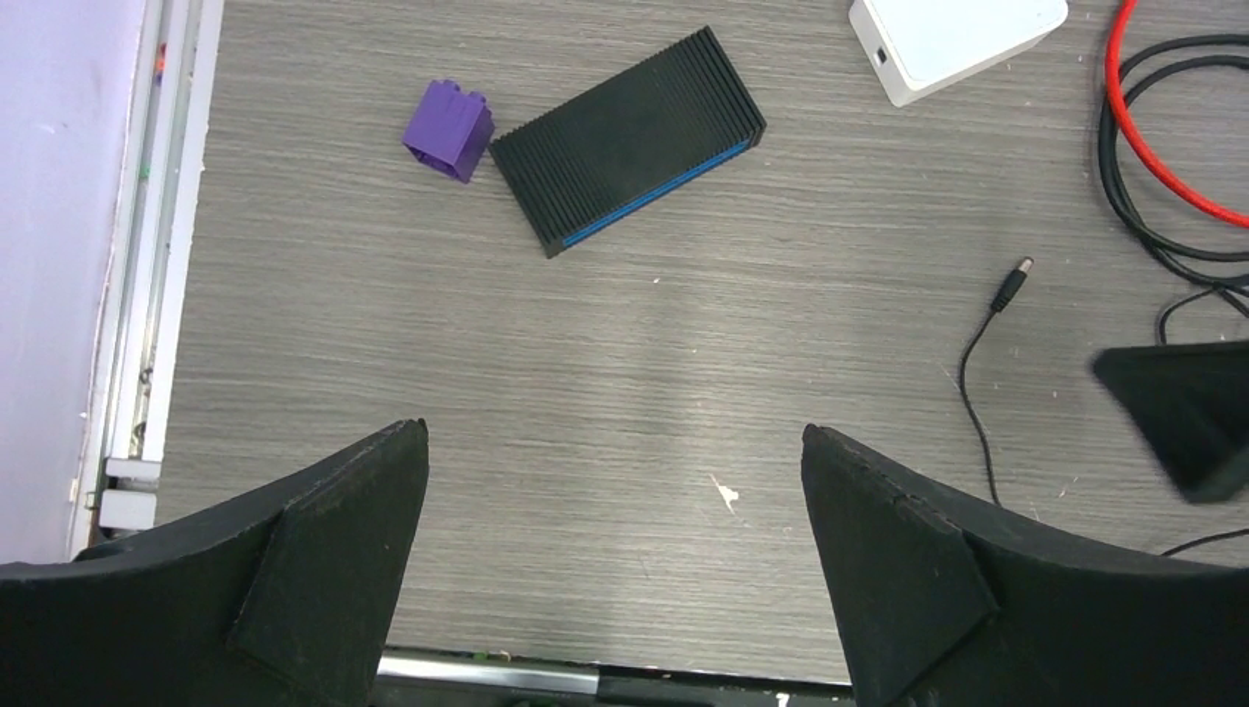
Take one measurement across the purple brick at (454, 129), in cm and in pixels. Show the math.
Real size ≈ 4.0 cm
Edge pixels: (415, 110), (486, 146)
Size in pixels = √((486 - 415)² + (146 - 110)²) = 80 px
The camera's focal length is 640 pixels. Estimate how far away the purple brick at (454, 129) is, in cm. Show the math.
Depth = focal length × real size / size in pixels = 640 × 4.0 / 80 = 32.0 cm
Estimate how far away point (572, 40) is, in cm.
37.1
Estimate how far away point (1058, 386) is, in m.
0.362
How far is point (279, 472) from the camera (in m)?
0.356
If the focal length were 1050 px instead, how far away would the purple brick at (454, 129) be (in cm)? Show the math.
Depth = focal length × real size / size in pixels = 1050 × 4.0 / 80 = 52.5 cm
